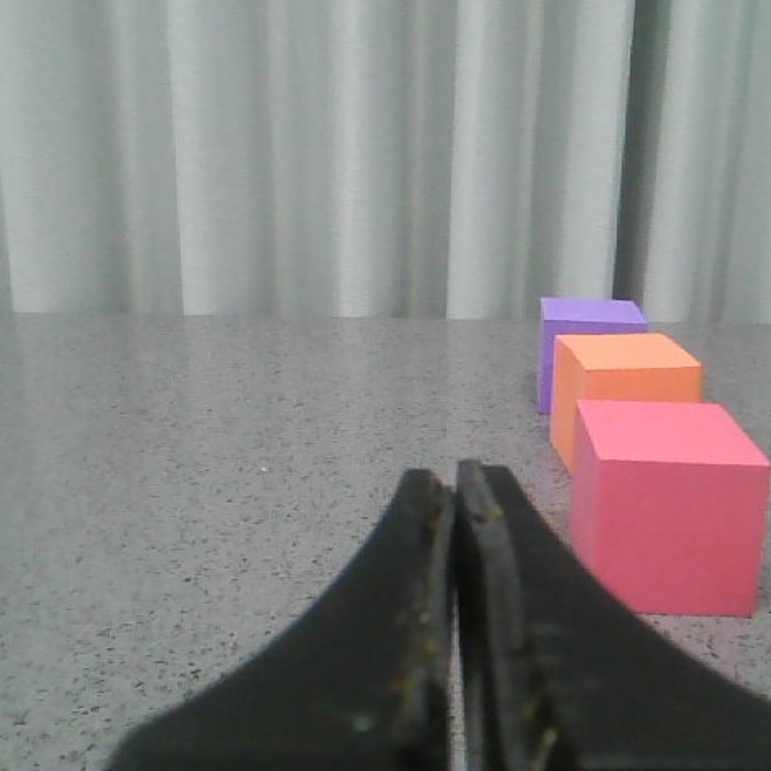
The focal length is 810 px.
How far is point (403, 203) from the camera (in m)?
0.718
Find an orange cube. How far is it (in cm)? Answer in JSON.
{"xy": [596, 365], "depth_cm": 38.6}
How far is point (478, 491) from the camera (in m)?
0.107
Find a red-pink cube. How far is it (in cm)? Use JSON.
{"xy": [670, 476], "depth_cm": 28.4}
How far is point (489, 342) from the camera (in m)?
0.644
